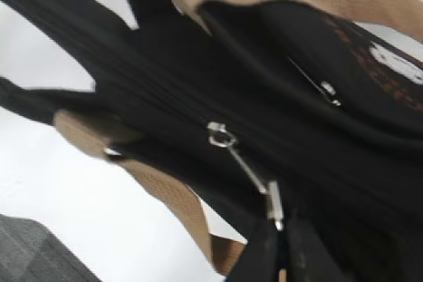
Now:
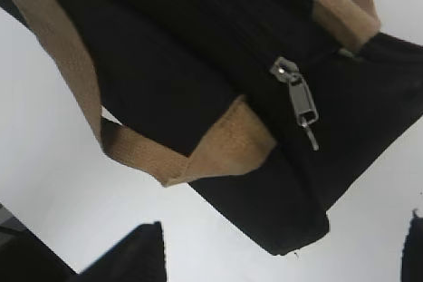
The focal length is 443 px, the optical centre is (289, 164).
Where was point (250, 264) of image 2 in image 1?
out of view
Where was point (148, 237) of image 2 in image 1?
on the gripper
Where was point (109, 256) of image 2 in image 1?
on the gripper
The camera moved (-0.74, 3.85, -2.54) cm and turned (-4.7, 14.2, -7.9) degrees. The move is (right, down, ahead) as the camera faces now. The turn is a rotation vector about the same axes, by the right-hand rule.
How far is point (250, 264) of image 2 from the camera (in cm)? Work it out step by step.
Same point in image 1: out of view, so can't triangulate
Estimated depth ≈ 36.0 cm
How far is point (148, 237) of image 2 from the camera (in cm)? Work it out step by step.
Same point in image 1: it moves with the camera, so can't triangulate
Estimated depth ≈ 10.6 cm
